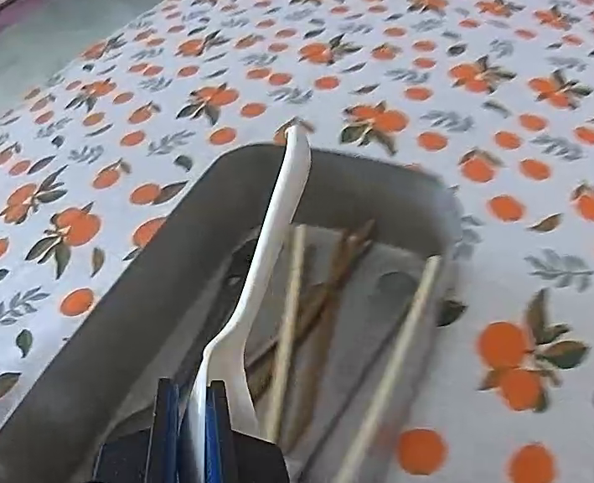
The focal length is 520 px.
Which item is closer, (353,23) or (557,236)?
(557,236)

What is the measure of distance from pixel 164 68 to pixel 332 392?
0.379 m

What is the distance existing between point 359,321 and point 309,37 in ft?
1.091

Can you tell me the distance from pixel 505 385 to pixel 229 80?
33.5 centimetres

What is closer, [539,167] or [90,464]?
[90,464]

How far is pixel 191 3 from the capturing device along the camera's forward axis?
61.2 centimetres

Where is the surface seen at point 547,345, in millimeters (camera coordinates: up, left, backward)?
(-46, -120, -220)

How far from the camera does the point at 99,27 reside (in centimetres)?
62.3

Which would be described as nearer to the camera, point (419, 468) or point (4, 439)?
point (4, 439)

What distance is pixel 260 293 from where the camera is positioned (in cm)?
15.2

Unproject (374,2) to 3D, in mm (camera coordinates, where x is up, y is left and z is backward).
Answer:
(263, -95, -528)

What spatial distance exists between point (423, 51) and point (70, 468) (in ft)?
1.358

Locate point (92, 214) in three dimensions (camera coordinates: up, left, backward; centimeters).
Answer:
(1.9, 13.7, -32.8)

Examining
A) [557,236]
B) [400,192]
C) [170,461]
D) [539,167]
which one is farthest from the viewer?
[539,167]

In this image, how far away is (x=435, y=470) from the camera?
18.7 centimetres

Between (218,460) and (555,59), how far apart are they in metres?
0.449

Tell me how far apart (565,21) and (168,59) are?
0.422 meters

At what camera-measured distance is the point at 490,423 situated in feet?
0.651

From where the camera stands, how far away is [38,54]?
1.962 ft

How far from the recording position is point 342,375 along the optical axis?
22.3 centimetres

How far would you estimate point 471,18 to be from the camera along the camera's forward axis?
0.471m

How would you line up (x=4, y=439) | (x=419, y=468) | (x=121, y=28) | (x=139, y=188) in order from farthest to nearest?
1. (x=121, y=28)
2. (x=139, y=188)
3. (x=419, y=468)
4. (x=4, y=439)

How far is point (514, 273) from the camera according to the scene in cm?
25.1
